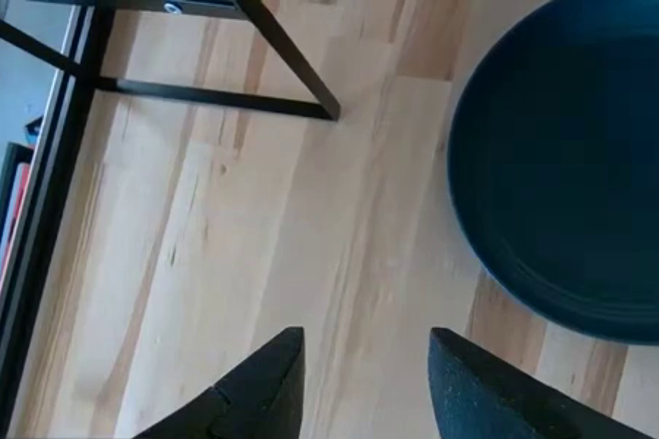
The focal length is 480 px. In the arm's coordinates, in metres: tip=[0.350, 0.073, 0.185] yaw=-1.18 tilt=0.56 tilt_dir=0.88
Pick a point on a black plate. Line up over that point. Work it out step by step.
Black plate: at (624, 130)
Going straight down, the gripper lands at: (436, 338)
Gap right in the picture ≈ 0.112 m
Gap up in the picture ≈ 0.116 m
Picture right, in the arm's axes = (cos(yaw), sin(yaw)) = (cos(-1.18), sin(-1.18)) = (0.381, -0.925)
Picture up, in the arm's axes = (-sin(yaw), cos(yaw)) = (0.925, 0.381)
Move = gap right × picture right + gap up × picture up = 0.112 × (0.381, -0.925) + 0.116 × (0.925, 0.381) = (0.150, -0.059) m
Target = tip + move = (0.350, 0.073) + (0.150, -0.059) = (0.500, 0.014) m
Length of the move = √(0.150² + (-0.059)²) = 0.161 m
Lined up already (within 0.02 m)? 0.161 ≥ 0.02, so no
